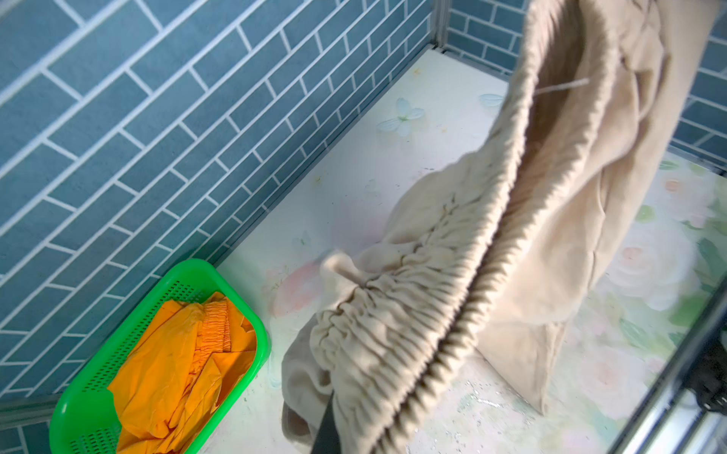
What depth would a depth sensor at the camera report for the spot at (328, 131) in millimeters? 641 mm
What depth would a depth sensor at the camera report for the spot at (634, 243) in millimeters? 454 mm
What depth would a depth sensor at the camera report for the spot at (173, 300) in millimeters? 504 mm
